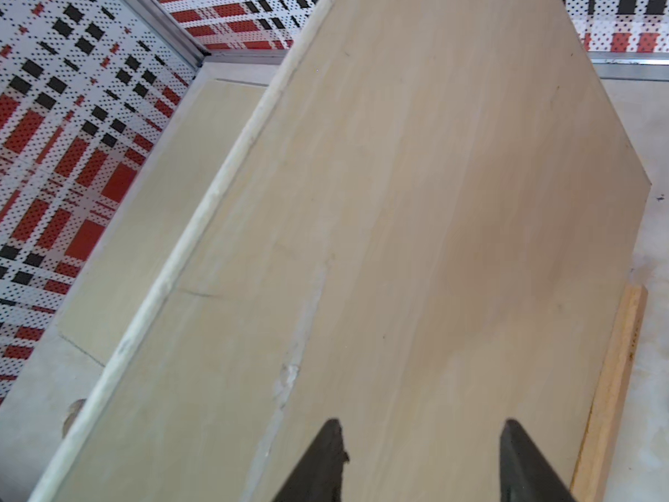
How far from the camera would you say the spot at pixel 399,318 is?
6.2 in
The spot at pixel 662,119 — depth?
13.3 in
What's the distance between the spot at pixel 562,117 and the spot at pixel 482,443?
7.3 in
Please tell me whether the spot at pixel 562,117 or the spot at pixel 649,9 is farther from the camera.
the spot at pixel 649,9
At what distance from the camera does the spot at pixel 585,408 appear?
10.1 in
